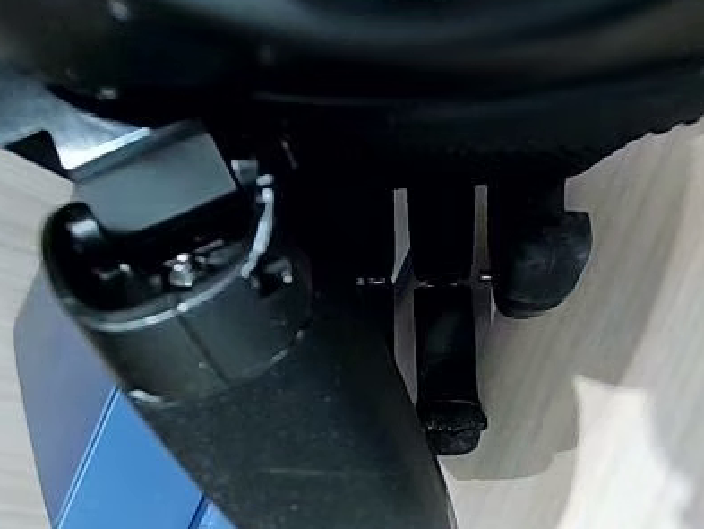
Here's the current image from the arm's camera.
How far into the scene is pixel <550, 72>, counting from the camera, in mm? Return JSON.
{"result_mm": 54}
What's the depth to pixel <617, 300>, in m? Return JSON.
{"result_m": 0.132}
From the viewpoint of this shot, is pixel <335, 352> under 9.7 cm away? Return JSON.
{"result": true}
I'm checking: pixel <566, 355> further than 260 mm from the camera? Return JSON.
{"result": false}
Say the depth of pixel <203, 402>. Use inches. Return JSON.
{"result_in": 2.5}
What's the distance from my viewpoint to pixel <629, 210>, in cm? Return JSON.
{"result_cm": 13.7}
